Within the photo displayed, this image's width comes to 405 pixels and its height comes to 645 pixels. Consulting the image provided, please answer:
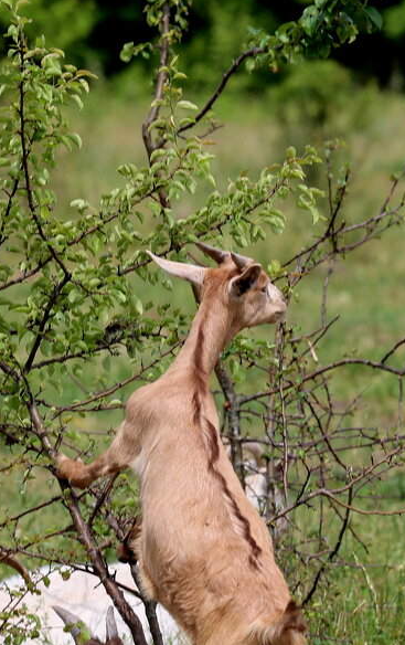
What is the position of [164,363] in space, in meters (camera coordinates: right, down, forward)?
(-0.13, 0.14, 8.98)

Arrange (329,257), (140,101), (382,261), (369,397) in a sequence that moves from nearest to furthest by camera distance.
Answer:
(329,257) → (369,397) → (382,261) → (140,101)

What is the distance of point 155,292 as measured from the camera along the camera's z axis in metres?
25.3

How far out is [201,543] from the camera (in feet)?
22.9

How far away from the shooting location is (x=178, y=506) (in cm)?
706

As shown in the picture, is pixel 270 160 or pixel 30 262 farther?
pixel 270 160

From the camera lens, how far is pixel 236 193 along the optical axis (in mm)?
8457

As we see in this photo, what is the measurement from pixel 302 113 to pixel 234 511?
2495cm

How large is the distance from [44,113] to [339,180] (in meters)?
3.14

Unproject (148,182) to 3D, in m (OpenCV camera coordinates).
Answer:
(-0.17, -0.43, 8.23)

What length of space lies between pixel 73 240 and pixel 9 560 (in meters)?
1.06

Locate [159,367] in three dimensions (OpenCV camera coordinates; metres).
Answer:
(-0.14, 0.15, 8.88)

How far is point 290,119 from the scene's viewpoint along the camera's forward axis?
3277 cm

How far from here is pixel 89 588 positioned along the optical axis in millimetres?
12109

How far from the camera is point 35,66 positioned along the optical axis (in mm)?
7573

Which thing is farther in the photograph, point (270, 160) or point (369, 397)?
point (270, 160)

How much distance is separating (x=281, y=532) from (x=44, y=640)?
4.88 ft

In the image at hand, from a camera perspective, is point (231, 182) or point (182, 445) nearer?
point (182, 445)

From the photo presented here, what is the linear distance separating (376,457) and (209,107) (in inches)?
248

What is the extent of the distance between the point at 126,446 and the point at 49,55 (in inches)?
46.3

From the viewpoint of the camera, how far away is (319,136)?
1177 inches

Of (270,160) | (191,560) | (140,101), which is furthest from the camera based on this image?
(140,101)

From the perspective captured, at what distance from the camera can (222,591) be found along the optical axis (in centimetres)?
690
